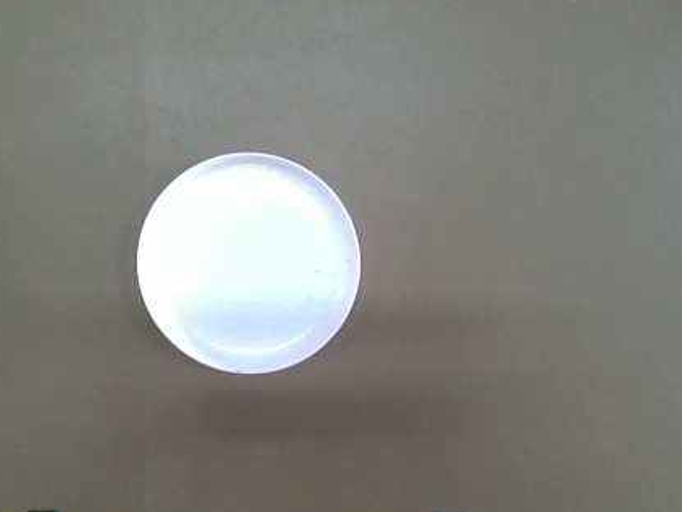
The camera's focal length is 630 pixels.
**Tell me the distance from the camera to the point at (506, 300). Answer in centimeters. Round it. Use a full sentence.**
From the viewpoint of this photo, the point at (506, 300) is 57 cm away.

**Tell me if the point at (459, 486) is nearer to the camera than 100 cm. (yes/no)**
yes

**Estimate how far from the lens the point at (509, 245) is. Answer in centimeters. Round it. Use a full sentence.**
The camera sees the point at (509, 245) at a depth of 56 cm.

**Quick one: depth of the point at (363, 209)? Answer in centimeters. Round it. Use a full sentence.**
From the lens, the point at (363, 209) is about 54 cm away.

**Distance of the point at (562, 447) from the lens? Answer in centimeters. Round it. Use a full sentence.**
The z-distance from the camera to the point at (562, 447) is 59 cm.

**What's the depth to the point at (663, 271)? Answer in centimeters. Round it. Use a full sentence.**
From the viewpoint of this photo, the point at (663, 271) is 58 cm away.

